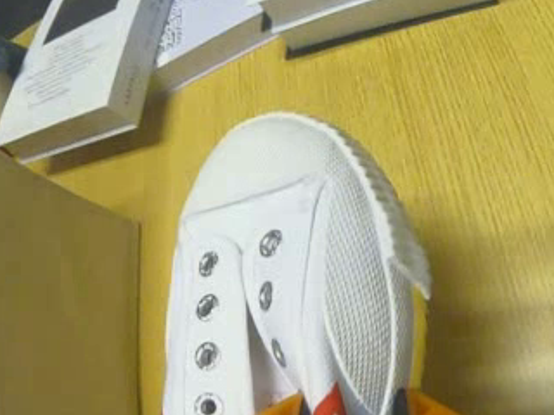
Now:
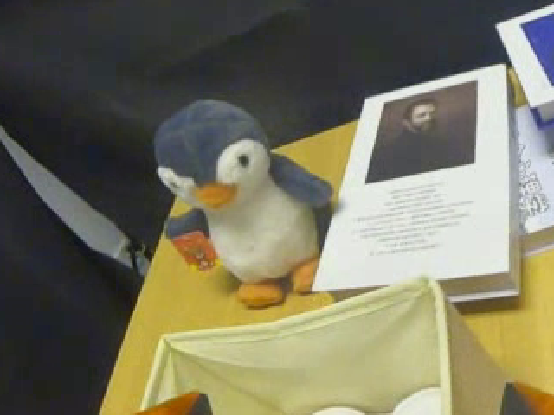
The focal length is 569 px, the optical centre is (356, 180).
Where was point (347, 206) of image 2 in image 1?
[26, 68]
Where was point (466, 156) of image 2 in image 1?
[112, 4]
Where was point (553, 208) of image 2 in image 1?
[183, 40]
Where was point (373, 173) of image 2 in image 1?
[50, 34]
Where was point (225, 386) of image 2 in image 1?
out of view
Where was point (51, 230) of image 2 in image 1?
out of view
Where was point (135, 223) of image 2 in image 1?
out of view
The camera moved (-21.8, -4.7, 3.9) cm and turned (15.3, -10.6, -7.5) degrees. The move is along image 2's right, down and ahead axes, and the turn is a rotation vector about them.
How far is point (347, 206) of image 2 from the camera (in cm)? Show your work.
Same point in image 1: (26, 68)
Lens distortion: too large to triangulate
Depth: about 53.1 cm
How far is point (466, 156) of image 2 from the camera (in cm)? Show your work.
Same point in image 1: (112, 4)
Lens distortion: too large to triangulate
Depth: about 50.9 cm
